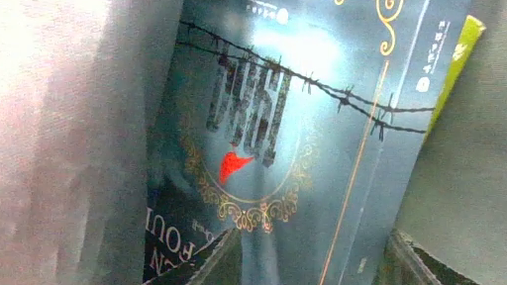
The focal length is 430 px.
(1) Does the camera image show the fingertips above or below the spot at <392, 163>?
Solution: below
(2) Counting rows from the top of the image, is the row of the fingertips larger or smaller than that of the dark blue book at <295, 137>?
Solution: larger
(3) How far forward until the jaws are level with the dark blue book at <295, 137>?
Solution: 16 mm
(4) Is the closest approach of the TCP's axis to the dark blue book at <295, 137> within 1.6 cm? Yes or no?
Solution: no
